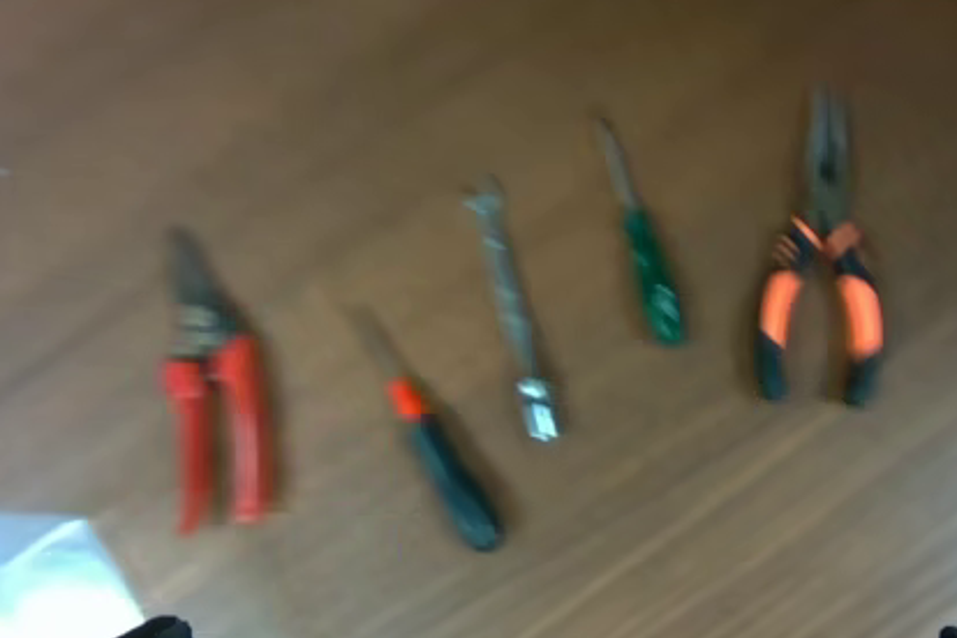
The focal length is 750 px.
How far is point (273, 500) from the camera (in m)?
0.395
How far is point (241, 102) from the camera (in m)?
0.433
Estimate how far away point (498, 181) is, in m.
0.411
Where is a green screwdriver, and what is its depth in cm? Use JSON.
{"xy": [653, 278], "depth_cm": 37.9}
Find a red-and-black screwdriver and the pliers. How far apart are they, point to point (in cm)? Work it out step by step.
Red-and-black screwdriver: pixel (468, 505), depth: about 36.7 cm
Pliers: pixel (216, 347), depth: about 40.3 cm
Offset in the image plane: about 16.1 cm
Depth offset = 40.3 - 36.7 = 3.6 cm
Total distance = sqrt(offset in the image plane^2 + depth offset^2) = sqrt(16.1^2 + 3.6^2) = 16.5 cm
